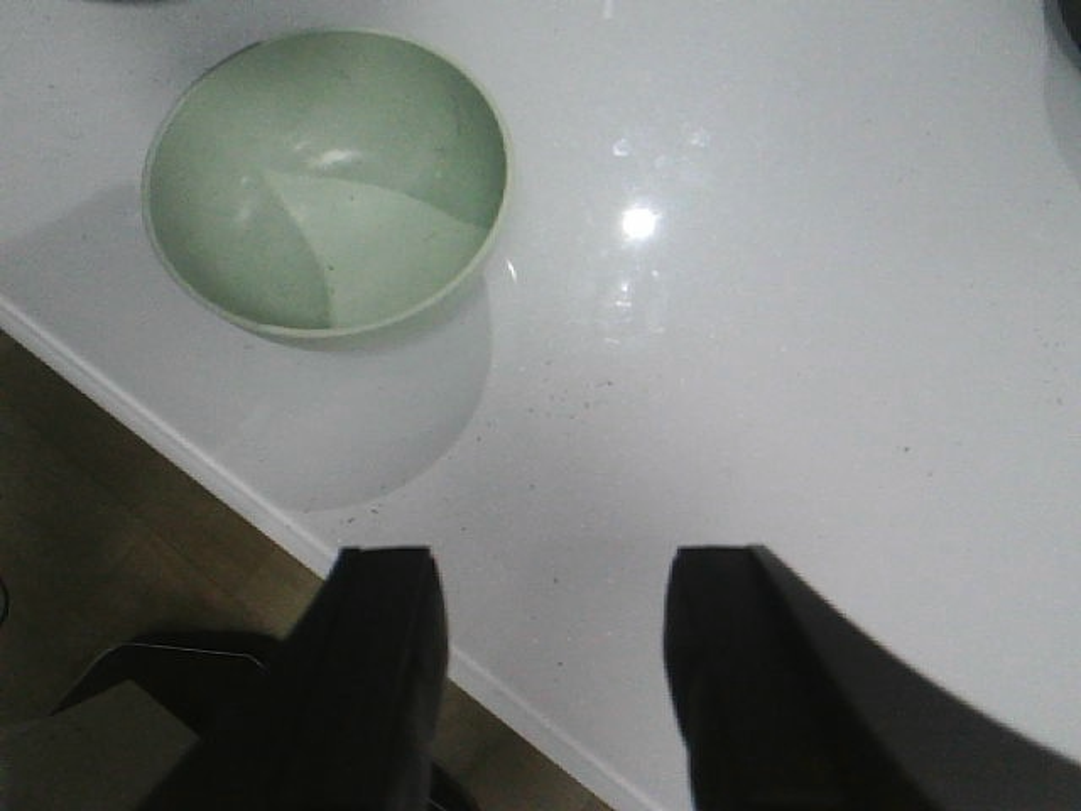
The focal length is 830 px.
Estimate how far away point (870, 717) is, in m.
0.07
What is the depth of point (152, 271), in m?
0.35
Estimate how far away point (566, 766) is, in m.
0.29
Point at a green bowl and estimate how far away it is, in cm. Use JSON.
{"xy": [325, 178], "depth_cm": 35.6}
